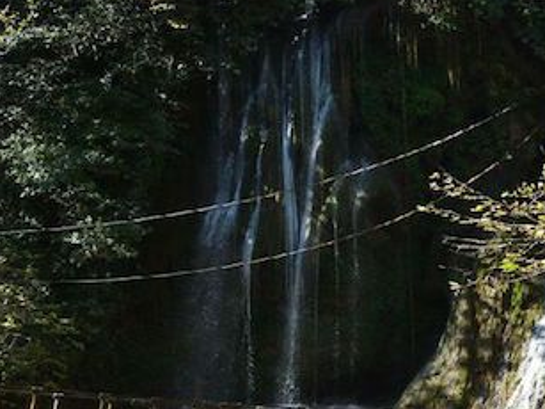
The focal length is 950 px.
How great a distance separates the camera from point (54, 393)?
20.4ft

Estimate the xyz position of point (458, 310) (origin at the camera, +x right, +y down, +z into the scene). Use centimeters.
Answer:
(290, 165, 1462)

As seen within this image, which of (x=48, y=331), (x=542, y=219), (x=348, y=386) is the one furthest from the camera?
(x=348, y=386)

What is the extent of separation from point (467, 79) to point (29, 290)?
867cm

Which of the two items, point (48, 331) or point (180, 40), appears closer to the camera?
point (48, 331)

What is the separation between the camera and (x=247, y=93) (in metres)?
16.5

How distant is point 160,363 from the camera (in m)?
15.1

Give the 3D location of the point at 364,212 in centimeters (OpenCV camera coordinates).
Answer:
(154, 13, 1577)

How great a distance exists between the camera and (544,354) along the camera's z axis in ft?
44.0

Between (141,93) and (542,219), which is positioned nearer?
(542,219)

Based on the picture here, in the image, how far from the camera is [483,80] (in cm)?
1707

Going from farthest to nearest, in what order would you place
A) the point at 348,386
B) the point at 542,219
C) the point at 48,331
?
the point at 348,386 → the point at 48,331 → the point at 542,219

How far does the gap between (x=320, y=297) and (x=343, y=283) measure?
0.45 m

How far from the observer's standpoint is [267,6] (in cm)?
1613

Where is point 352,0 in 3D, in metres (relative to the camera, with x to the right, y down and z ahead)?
(1.41, -3.58, 16.75)

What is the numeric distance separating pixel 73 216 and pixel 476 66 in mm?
7770

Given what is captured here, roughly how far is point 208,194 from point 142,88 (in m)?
2.01

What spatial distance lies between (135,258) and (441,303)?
5.11 m

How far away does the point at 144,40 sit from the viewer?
14902 millimetres

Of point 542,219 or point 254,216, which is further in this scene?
point 254,216

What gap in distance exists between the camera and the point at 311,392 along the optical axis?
1494cm

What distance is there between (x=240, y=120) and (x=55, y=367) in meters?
5.35

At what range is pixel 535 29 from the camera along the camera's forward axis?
16.9 metres
